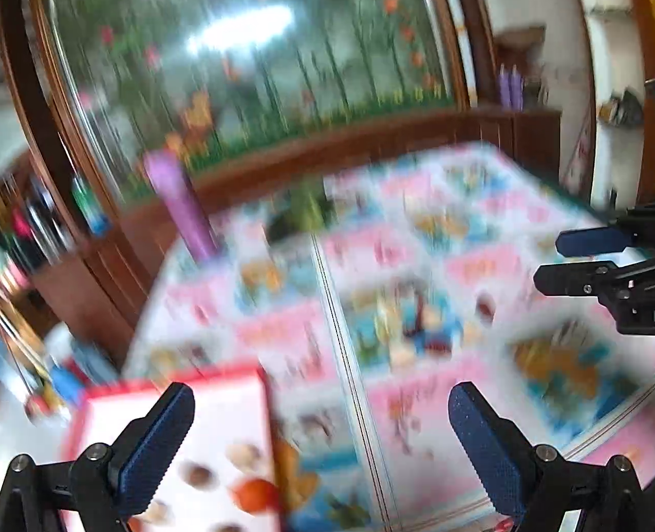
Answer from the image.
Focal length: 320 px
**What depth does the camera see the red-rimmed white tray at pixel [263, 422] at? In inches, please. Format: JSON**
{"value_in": 11.1}

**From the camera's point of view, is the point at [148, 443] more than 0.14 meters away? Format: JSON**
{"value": false}

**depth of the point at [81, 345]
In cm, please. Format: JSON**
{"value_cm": 121.1}

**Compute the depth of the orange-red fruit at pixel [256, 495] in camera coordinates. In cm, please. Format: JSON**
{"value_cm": 19.5}

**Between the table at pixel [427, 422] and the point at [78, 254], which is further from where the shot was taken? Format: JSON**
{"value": "point at [78, 254]"}

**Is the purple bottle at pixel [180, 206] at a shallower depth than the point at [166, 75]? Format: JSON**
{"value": true}

